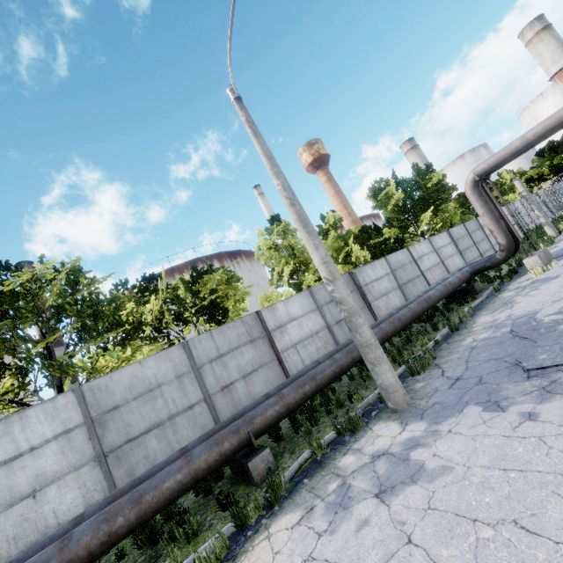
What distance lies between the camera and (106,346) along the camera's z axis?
10.7 metres

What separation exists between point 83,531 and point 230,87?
9.73 meters

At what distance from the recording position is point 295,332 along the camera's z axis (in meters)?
11.3

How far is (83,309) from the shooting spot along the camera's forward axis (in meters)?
9.61

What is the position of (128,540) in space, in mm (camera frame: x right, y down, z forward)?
(-3456, 5867, 6375)

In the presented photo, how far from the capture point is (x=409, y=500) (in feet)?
11.9

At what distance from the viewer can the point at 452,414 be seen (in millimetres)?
4988

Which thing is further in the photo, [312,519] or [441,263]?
[441,263]

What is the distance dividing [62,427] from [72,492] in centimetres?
150

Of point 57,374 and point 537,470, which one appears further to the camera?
point 57,374

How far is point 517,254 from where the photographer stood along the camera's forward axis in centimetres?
1641

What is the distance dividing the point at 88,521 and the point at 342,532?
13.8ft

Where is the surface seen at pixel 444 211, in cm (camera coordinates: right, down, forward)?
(1319, -565, 2275)

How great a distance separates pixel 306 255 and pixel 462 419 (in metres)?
11.0

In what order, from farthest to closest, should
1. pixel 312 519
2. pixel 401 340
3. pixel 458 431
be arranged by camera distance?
pixel 401 340 → pixel 458 431 → pixel 312 519

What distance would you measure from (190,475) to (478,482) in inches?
186

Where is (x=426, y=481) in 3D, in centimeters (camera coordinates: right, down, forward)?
(195, 270, 380)

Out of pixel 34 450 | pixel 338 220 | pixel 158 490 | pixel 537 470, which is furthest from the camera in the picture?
pixel 338 220

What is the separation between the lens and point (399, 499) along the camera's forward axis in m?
3.73

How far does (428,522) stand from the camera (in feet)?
10.5

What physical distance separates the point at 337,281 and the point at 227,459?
14.6 ft

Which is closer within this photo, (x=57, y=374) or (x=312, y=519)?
(x=312, y=519)

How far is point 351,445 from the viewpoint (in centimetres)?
565
